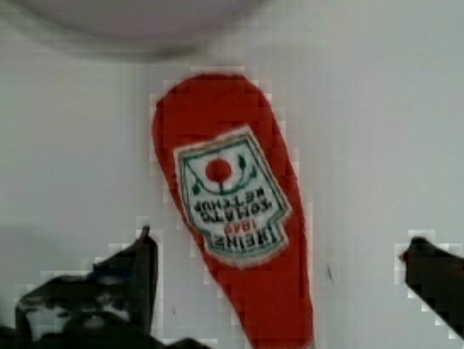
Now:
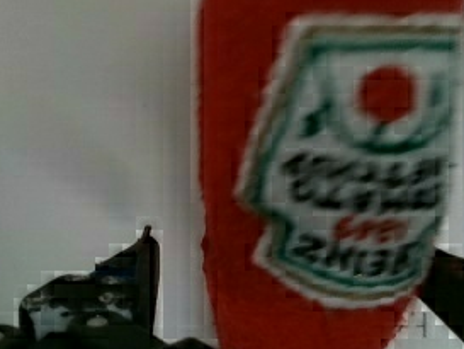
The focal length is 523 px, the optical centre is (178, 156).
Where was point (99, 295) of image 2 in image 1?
on the gripper
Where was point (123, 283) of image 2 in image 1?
on the gripper
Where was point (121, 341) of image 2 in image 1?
on the gripper
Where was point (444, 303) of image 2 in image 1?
on the gripper
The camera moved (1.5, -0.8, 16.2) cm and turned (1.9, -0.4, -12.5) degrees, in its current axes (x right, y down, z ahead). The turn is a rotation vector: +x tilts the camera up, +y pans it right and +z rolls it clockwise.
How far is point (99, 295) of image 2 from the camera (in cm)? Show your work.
Match in image 1: it moves with the camera, so can't triangulate
Depth by eye: about 11.7 cm
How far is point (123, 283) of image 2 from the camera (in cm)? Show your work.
Match in image 1: it moves with the camera, so can't triangulate
Depth by eye: about 12.3 cm
